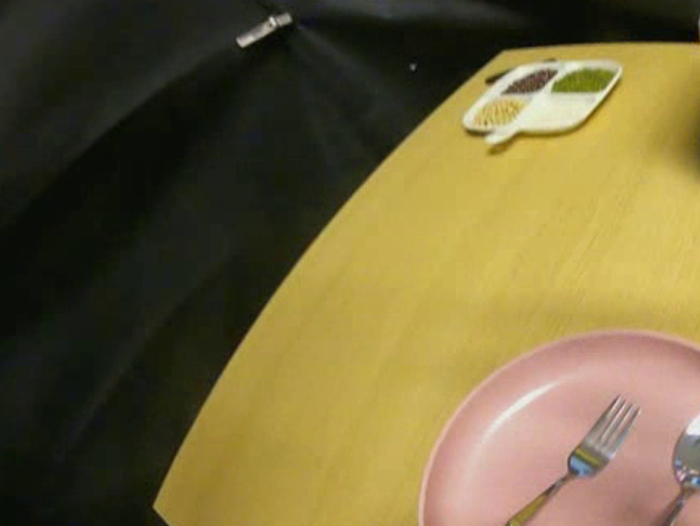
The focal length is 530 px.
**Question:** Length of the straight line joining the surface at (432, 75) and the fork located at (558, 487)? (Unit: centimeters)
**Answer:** It comes to 85.7 cm.

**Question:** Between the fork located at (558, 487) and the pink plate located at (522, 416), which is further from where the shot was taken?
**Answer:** It would be the pink plate.

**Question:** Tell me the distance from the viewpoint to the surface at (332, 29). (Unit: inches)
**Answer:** Somewhere near 35.2 in.

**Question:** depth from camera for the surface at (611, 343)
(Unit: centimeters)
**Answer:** Estimated at 25.3 cm.

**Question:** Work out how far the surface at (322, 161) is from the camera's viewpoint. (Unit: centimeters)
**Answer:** The camera is 99.9 cm from the surface at (322, 161).

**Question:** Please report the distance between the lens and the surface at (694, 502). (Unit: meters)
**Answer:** It's about 0.178 m away.

